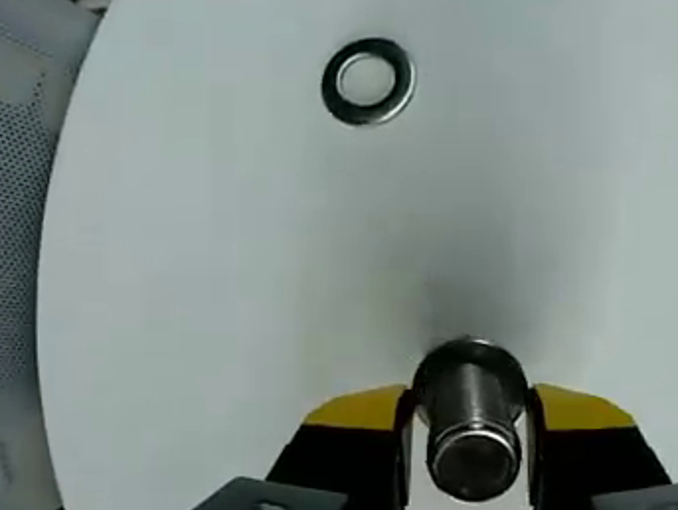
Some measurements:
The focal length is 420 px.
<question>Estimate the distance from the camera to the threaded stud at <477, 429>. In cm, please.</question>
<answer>7.3 cm.</answer>
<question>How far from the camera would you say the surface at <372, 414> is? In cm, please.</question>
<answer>9.4 cm.</answer>
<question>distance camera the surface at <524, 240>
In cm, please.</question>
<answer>13.4 cm.</answer>
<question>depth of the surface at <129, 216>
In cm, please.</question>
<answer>18.2 cm.</answer>
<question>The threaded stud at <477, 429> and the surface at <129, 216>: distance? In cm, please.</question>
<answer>17.4 cm.</answer>
